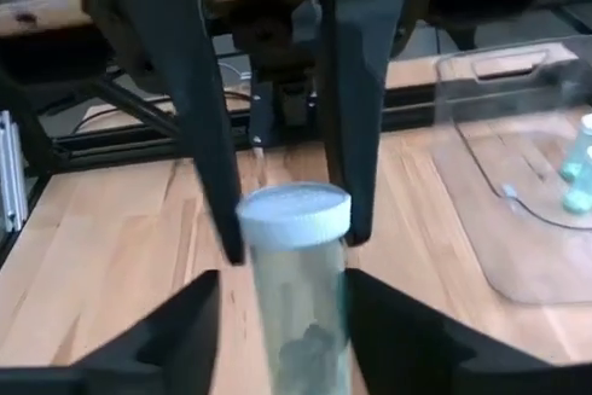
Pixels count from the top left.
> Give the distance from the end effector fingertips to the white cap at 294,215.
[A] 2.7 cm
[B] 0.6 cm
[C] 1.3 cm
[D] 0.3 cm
[A] 2.7 cm
